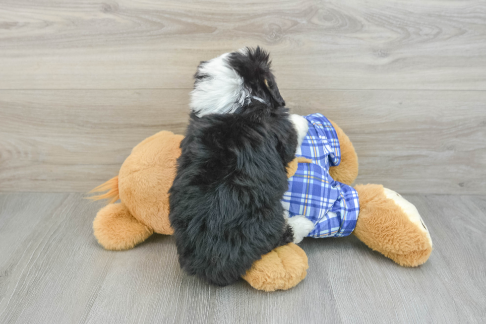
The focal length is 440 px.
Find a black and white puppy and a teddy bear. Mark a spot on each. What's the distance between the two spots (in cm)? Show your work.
Black and white puppy: at (232, 168), depth ≈ 51.4 cm
Teddy bear: at (300, 203), depth ≈ 58.7 cm
Difference across the image ≈ 10.0 cm
Depth difference = 58.7 - 51.4 = 7.3 cm
Straight-line distance = sqrt(difference across the image^2 + depth difference^2) = sqrt(10.0^2 + 7.3^2) = 12.4 cm
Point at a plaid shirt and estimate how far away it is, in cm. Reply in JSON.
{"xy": [320, 184], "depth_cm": 59.6}
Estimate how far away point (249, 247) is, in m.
0.53
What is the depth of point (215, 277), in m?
0.53
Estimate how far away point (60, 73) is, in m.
0.73
